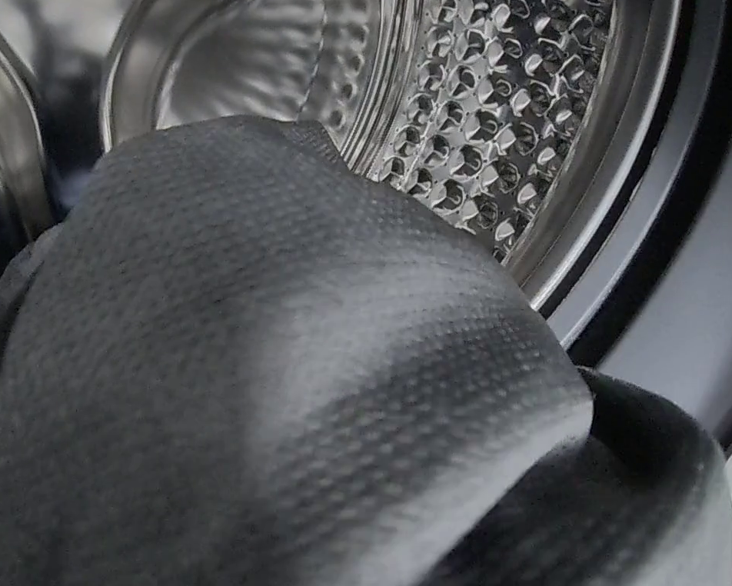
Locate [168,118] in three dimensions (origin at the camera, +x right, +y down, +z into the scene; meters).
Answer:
(-0.113, -0.113, 0.222)

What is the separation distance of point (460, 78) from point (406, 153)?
0.07m

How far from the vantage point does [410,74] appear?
0.32 m

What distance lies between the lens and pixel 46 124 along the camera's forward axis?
0.17m

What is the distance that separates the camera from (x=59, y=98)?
0.550ft

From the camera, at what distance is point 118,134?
0.20 meters

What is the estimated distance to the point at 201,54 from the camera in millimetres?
222

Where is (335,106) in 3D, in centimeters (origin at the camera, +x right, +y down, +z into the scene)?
(-1.9, -15.4, 32.6)

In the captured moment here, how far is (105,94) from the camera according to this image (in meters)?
0.18

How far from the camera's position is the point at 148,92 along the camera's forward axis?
20.2 centimetres

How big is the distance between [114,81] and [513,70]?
0.796 ft

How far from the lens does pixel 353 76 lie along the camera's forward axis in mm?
316

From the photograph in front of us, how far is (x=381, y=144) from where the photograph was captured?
13.31 inches

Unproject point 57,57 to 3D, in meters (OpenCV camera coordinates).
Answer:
(-0.146, -0.134, 0.158)

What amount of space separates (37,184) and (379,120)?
0.26 meters
